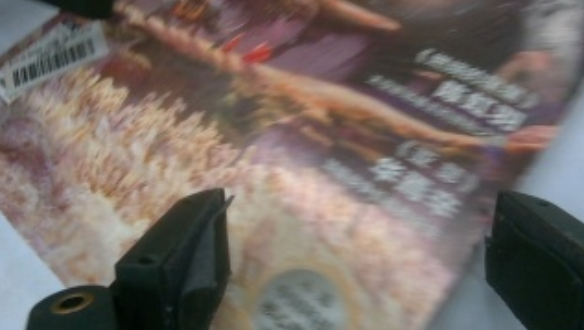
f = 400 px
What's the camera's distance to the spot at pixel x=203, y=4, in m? 0.164 metres
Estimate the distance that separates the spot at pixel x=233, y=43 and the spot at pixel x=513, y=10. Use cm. 10.0 centimetres
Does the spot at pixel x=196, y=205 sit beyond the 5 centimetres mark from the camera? yes
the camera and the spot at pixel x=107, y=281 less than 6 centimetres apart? no
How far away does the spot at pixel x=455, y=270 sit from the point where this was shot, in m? 0.098 metres
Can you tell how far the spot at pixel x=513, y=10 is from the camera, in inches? 5.3 inches
